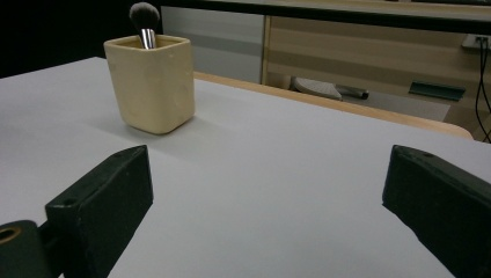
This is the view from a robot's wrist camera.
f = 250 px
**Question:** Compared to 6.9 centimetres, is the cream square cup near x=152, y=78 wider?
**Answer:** Yes.

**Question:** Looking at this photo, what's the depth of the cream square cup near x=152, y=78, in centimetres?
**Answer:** 28.1 centimetres.

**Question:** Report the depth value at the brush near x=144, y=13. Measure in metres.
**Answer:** 0.319 metres.

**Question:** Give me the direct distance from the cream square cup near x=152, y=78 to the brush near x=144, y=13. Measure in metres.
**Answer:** 0.103 metres.

